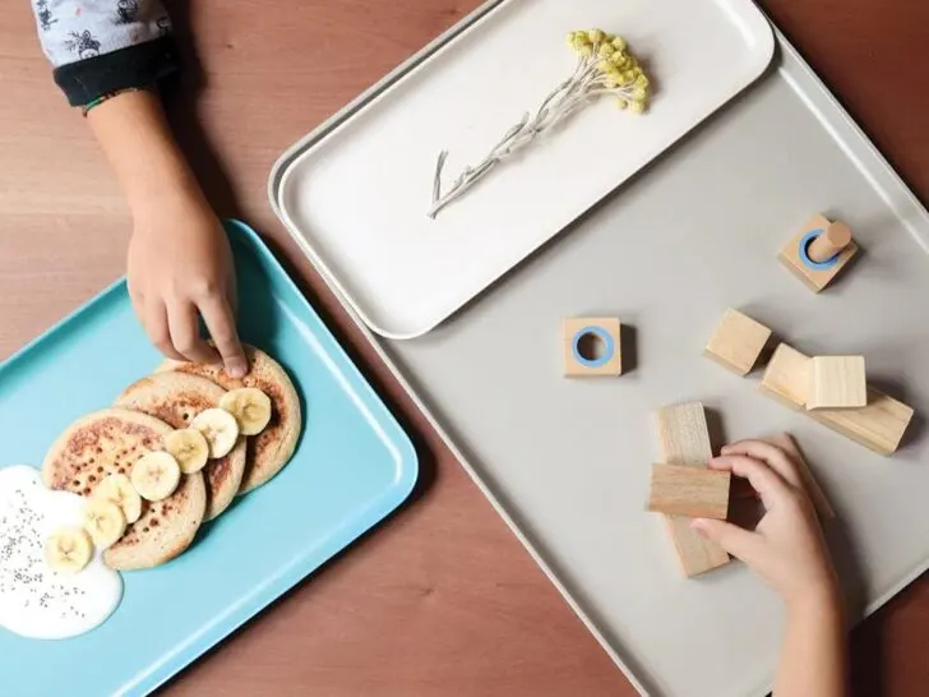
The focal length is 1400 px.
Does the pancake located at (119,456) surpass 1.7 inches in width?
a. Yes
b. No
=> a.
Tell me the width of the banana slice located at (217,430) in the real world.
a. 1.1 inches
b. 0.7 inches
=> a.
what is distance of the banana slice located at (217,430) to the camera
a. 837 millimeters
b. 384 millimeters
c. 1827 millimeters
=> a.
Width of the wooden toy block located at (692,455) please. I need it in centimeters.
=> 2.5 centimeters.
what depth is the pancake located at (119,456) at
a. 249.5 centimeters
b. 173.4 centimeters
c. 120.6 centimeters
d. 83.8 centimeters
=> d.
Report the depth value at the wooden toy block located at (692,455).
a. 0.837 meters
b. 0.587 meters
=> a.
